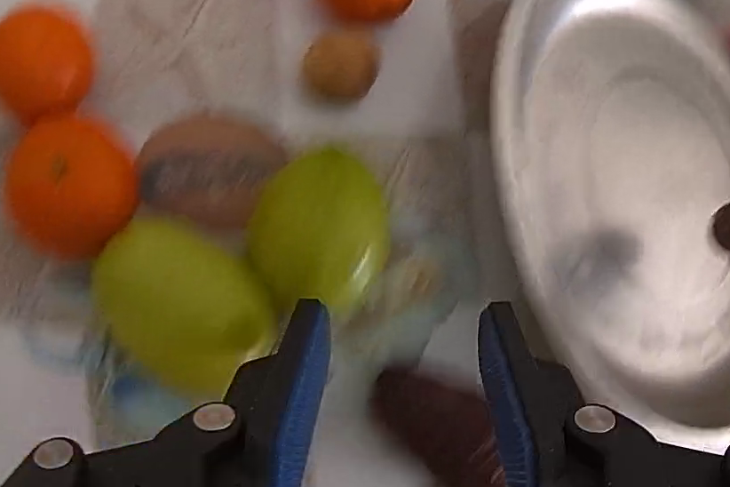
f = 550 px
1. How much jaw opening does the small brown fruit at [339, 64] require? A rough figure will do.
Probably around 1 inch.
2. Who's closer to the camera, the steel bowl or the long dark wrinkled fruit at [433, 417]?
It's the long dark wrinkled fruit.
3. In the actual world, the long dark wrinkled fruit at [433, 417] is how far from the small brown fruit at [339, 64]? A rough figure will do.
It's about 4 inches.
4. What's the depth of the small brown fruit at [339, 64] in this frame? A rough figure will do.
It's 6 inches away.
